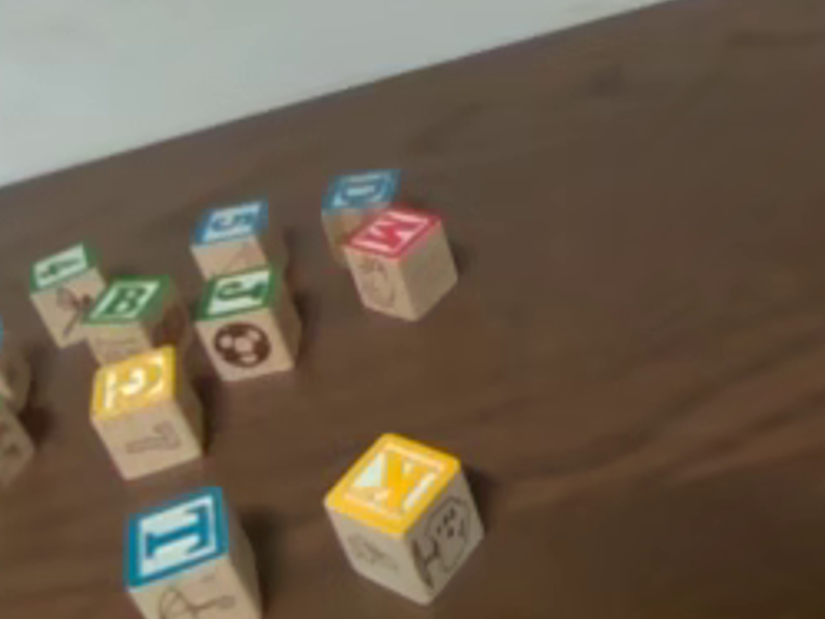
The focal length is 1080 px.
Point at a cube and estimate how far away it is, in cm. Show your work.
Location: (402, 504)
Endpoints: (355, 468), (460, 565)
Apparent span = √((460 - 355)² + (565 - 468)²) = 143 px
Actual span ≈ 4.0 cm
Depth = focal length · actual span / apparent span = 1080 · 4.0 / 143 = 30.2 cm
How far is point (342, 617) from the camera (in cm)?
30.6
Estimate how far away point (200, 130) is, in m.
0.627
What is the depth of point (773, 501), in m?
0.301
